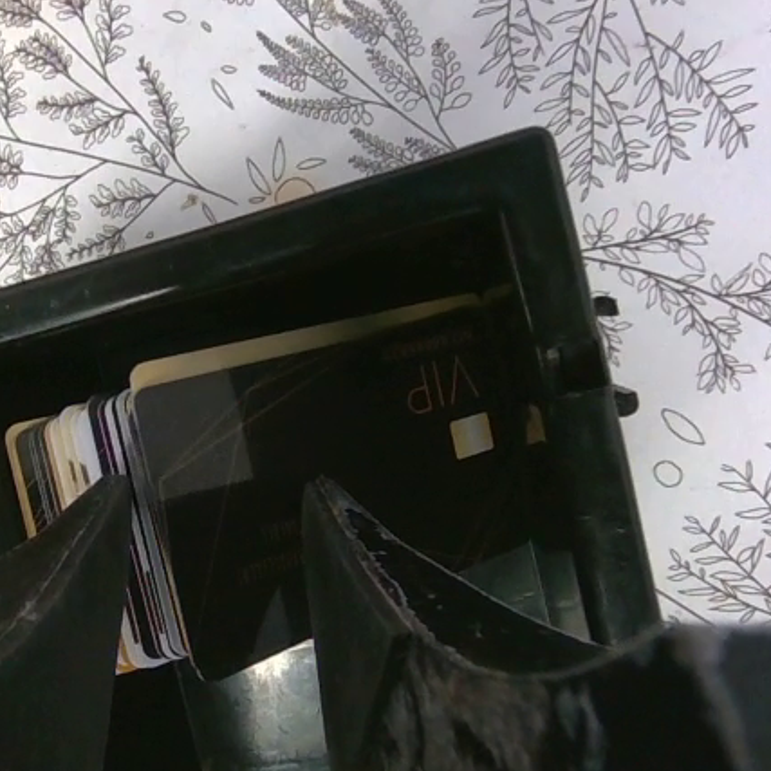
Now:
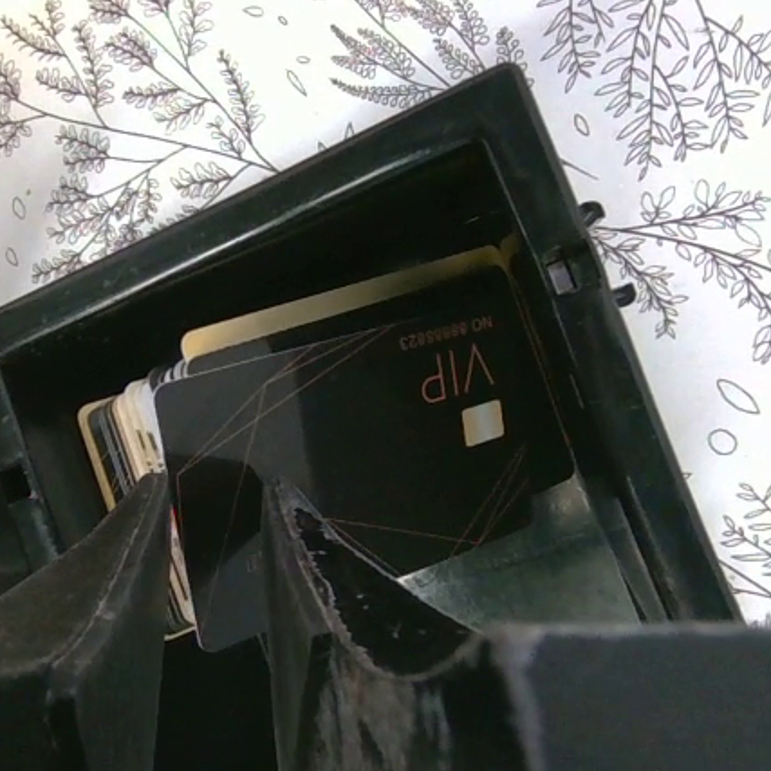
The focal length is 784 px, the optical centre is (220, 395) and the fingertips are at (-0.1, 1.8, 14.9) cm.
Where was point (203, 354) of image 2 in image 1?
[153, 385]
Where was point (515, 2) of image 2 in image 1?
[451, 12]
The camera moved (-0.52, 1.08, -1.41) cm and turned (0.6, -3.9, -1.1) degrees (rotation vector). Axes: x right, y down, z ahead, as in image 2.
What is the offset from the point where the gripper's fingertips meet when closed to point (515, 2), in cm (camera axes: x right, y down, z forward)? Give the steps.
In image 1: (451, 12)
Lens distortion: small
Without the rotation = (451, 12) rotated by (-0.6, 3.9, 1.1) degrees = (516, 19)
Disparity in y = 19 - 2 = 17 px
Pixels from centre = 19 - 395 = -376 px
Depth = (focal length * move down - pixels from centre * move ahead) / disparity = (784 * 1.08 - (-376) * (-1.41)) / 17 = (846.72 - 530.16) / 17 = 316.56 / 17 = 18.6 cm
Right of the camera = (x - centre x) * depth / focal length = (515 - 220) * 18.6 / 784 = 7.0 cm
Down from the camera = (y - centre y) * depth / focal length = (2 - 395) * 18.6 / 784 = -9.3 cm
From the fingertips = (right, down, depth) - fingertips = (7.0, -9.3, 18.6) - (-0.1, 1.8, 14.9) = (7.1, -11.1, 3.7) cm
Between the fingers? no
